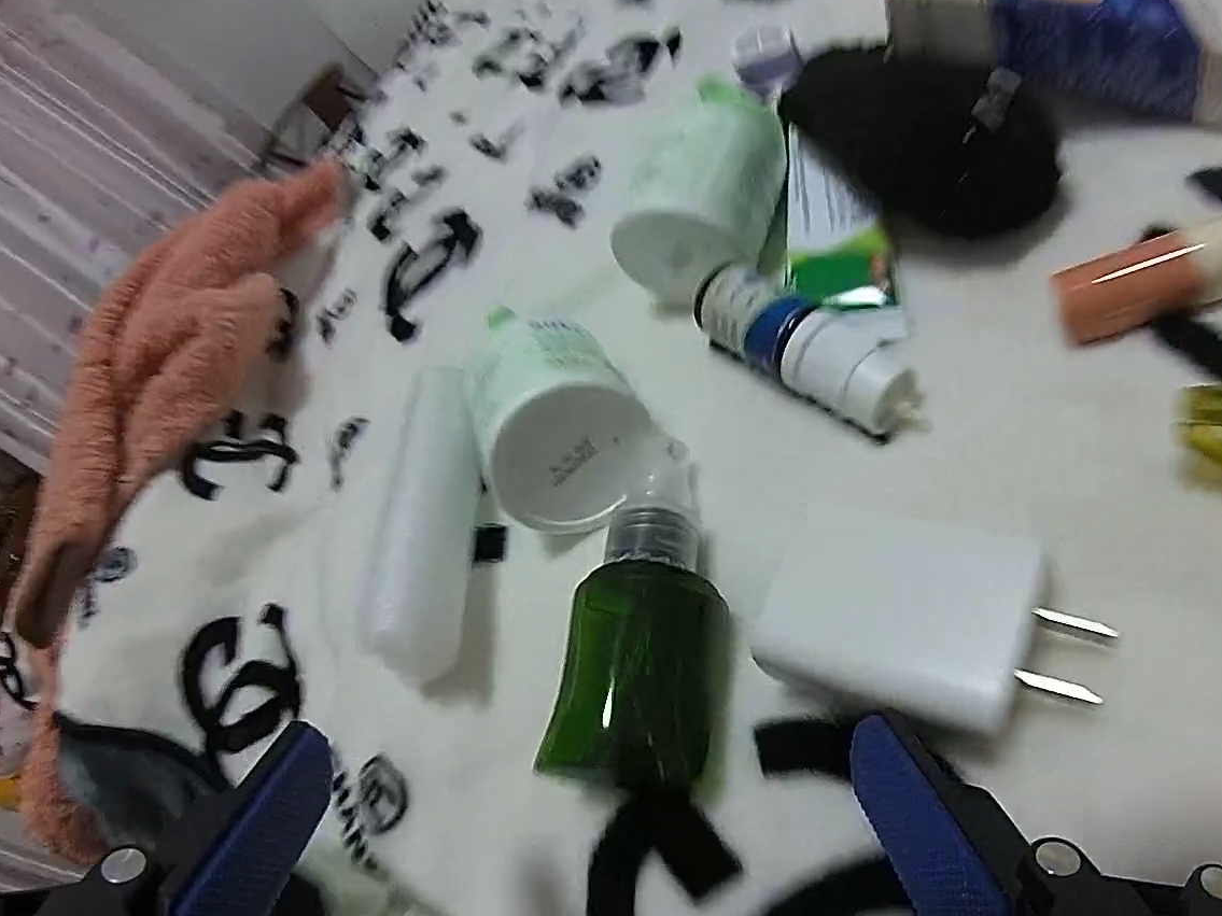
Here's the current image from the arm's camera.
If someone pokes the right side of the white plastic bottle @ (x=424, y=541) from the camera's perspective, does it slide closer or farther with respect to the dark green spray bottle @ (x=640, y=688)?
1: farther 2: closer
1

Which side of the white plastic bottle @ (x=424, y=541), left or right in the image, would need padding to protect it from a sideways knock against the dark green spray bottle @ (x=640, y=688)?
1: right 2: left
1

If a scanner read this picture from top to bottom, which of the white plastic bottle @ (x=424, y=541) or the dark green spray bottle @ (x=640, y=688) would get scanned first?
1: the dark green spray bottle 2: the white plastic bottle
2

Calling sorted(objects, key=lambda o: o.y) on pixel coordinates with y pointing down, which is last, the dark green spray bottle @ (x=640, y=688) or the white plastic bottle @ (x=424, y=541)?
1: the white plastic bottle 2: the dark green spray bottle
2

